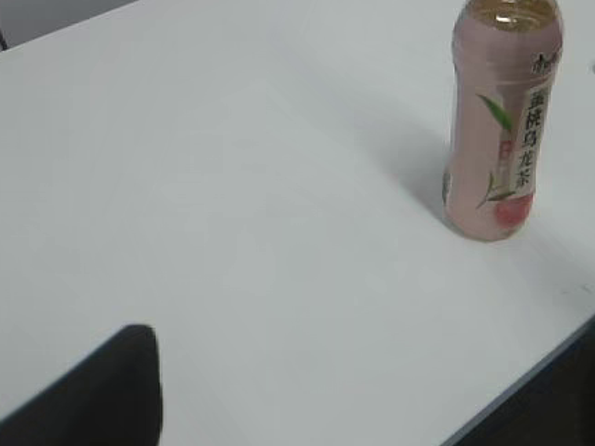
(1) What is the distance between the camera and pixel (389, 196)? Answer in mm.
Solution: As far as I can tell, pixel (389, 196) is 500 millimetres from the camera.
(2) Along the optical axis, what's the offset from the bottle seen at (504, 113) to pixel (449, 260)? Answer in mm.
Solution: With the bottle seen at (504, 113) set to zero depth, pixel (449, 260) sits at 74 millimetres.
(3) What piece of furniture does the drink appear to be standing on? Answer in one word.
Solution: Table
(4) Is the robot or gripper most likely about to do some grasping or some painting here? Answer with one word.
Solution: Grasping
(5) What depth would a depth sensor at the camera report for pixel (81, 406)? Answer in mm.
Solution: From the viewpoint of this photo, pixel (81, 406) is 95 millimetres away.
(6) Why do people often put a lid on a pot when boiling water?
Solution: To heat it faster
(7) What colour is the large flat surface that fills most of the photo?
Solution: The large flat surface is white.
